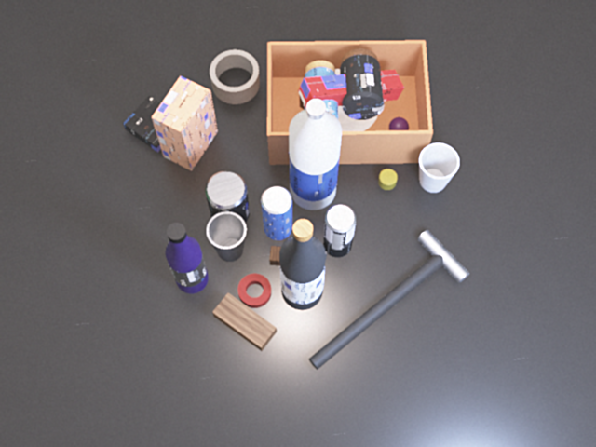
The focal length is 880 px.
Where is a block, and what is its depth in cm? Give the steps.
Position in the image: (245, 321)
Endpoints: (220, 303), (269, 339)
Size in the image = sqrt((269 - 220)**2 + (339 - 303)**2) = 61 px
Actual size ~ 11.1 cm
Distance from the camera = focal length * actual size / size in the image = 880 * 11.1 / 61 = 160.1 cm
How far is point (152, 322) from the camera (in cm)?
158.9
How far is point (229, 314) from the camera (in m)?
1.566
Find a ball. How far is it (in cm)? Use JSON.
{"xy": [399, 124], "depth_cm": 169.6}
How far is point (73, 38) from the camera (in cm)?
182.1
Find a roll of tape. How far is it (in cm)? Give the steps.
Position in the image: (257, 300)
Endpoints: (238, 291), (271, 291)
Size in the image = 271 - 238 = 33 px
Actual size ~ 5.9 cm
Distance from the camera = focal length * actual size / size in the image = 880 * 5.9 / 33 = 157.3 cm
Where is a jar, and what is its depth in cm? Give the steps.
Position in the image: (361, 85)
Endpoints: (359, 48), (363, 119)
Size in the image = sqrt((363 - 359)**2 + (119 - 48)**2) = 71 px
Actual size ~ 13.6 cm
Distance from the camera = focal length * actual size / size in the image = 880 * 13.6 / 71 = 168.6 cm
